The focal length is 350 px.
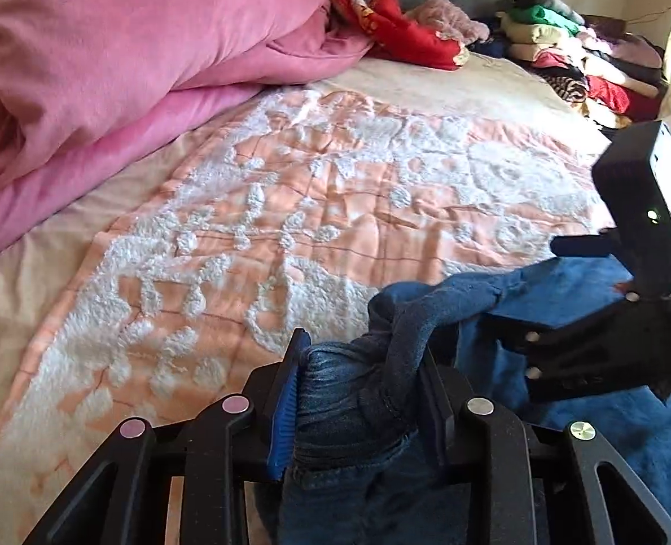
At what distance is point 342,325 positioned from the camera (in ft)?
0.708

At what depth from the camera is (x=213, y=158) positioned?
1.133 ft

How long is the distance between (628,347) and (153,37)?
0.358m

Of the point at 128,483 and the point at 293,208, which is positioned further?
the point at 293,208

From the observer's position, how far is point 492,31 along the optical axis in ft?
4.225

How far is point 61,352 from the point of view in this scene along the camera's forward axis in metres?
0.179

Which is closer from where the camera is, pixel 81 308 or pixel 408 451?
pixel 408 451

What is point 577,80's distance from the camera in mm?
1130

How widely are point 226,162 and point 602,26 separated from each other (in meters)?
1.951

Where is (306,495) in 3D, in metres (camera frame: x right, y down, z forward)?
(-0.014, 0.097, 0.129)

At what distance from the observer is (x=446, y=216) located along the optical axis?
0.298 metres

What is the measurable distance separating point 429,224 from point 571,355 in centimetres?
17.6

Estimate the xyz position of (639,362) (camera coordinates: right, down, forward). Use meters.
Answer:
(0.128, 0.040, 0.102)

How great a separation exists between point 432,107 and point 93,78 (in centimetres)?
54.2

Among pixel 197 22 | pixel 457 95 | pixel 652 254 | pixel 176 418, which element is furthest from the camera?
pixel 457 95

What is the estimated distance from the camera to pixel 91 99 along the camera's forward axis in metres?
0.180

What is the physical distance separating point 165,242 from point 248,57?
0.311 metres

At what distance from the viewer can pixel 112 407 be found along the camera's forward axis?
163mm

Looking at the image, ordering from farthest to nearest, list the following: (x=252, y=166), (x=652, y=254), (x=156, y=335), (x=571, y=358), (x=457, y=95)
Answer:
(x=457, y=95) → (x=252, y=166) → (x=156, y=335) → (x=571, y=358) → (x=652, y=254)

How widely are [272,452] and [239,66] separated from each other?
47.0 cm

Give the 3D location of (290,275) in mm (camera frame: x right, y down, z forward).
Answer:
(-31, 2, 235)

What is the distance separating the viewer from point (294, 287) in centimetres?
23.0

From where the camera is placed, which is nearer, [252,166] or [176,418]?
[176,418]
